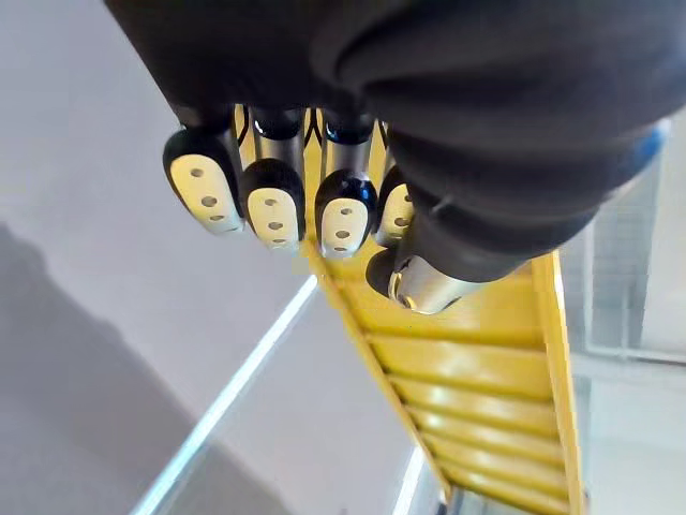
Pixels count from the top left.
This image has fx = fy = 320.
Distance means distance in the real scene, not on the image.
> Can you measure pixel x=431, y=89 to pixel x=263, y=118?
roughly 2.8 inches
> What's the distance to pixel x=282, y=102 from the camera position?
roughly 2.7 inches
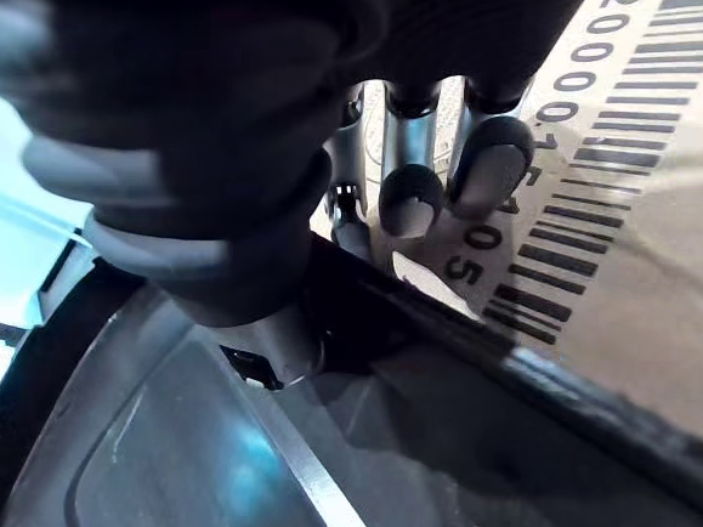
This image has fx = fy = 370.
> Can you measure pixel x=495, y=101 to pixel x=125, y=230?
roughly 3.6 inches
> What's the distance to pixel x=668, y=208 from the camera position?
roughly 3.9 inches
